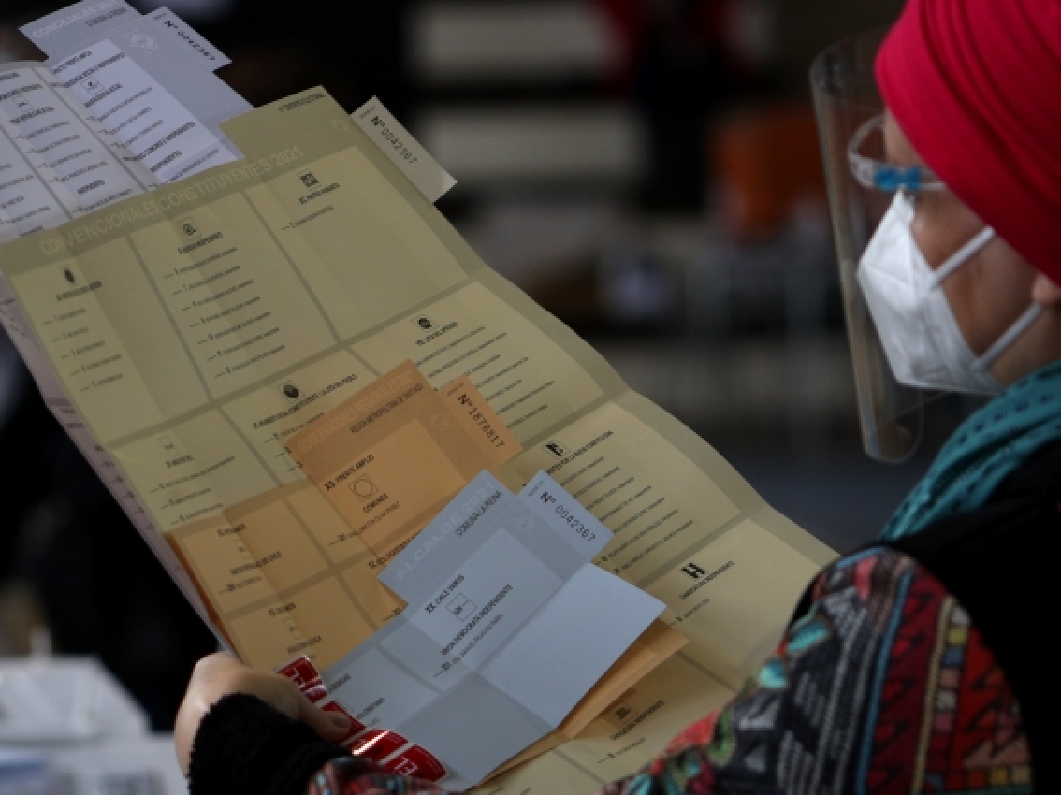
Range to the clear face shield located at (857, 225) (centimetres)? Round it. Around 163 centimetres
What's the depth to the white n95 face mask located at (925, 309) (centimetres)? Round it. Around 155 centimetres
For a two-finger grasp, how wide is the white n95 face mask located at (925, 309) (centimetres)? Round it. Around 11 centimetres
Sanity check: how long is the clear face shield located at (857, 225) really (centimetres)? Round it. Around 24 centimetres
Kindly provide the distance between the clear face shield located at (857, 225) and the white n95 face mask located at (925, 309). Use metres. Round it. Around 0.10 metres
